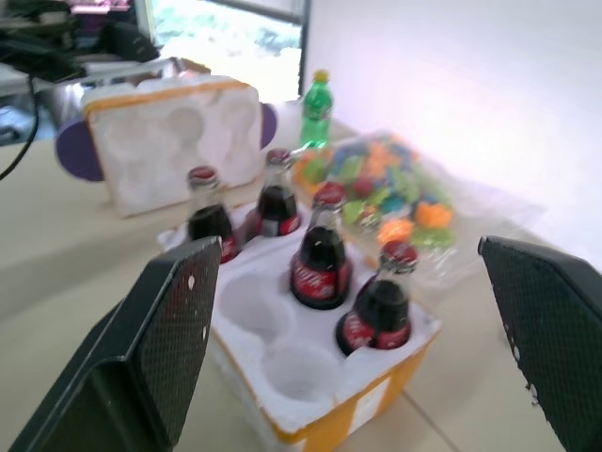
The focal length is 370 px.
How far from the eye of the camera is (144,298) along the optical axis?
6.5cm

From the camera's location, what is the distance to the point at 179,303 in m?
0.07

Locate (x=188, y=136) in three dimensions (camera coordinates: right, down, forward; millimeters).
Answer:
(-160, -132, 549)

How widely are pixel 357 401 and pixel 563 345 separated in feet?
0.78

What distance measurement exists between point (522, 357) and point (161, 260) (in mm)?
81

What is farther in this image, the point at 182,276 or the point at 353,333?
the point at 353,333

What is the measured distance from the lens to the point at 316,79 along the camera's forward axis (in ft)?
2.28

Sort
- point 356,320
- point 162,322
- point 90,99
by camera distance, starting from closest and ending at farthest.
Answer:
1. point 162,322
2. point 356,320
3. point 90,99

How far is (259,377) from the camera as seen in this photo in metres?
0.28

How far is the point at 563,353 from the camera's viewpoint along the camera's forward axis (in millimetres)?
68

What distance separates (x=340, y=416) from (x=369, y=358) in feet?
0.16

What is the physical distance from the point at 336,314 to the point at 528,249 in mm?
275

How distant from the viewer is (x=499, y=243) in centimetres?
9.3

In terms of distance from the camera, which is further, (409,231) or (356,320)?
(409,231)

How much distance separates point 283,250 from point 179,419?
316mm

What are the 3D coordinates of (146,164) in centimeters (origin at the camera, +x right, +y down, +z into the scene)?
(-21.7, -8.8, 53.3)

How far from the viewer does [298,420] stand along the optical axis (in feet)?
0.82

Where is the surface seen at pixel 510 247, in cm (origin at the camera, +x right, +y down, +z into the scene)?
(5.1, 0.5, 8.8)

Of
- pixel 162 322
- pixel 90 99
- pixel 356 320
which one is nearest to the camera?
pixel 162 322

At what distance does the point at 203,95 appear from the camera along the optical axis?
0.53m

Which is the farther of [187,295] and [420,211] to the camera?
[420,211]

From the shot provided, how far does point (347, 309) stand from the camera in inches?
13.76

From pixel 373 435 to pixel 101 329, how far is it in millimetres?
340
